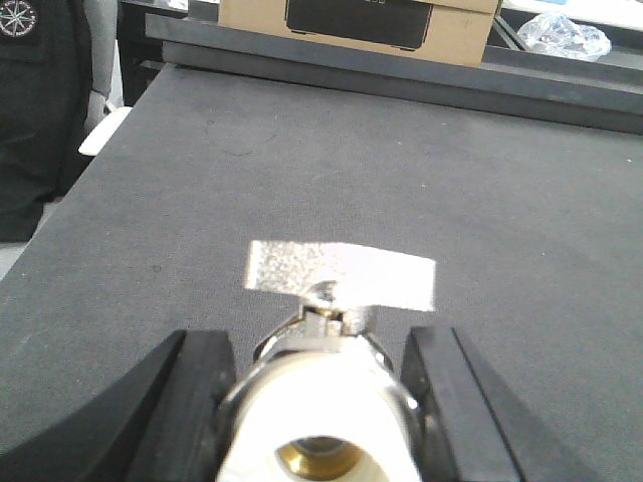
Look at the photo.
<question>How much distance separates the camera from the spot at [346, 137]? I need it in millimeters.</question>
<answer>775 millimeters.</answer>
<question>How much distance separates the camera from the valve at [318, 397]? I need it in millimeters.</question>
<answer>89 millimeters.</answer>
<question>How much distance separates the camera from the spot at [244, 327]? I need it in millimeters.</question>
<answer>446 millimeters.</answer>
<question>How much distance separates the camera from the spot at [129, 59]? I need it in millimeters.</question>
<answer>1271 millimeters.</answer>
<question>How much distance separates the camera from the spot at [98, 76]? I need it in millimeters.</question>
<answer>1043 millimeters.</answer>
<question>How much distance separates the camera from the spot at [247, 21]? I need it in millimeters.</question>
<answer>862 millimeters.</answer>
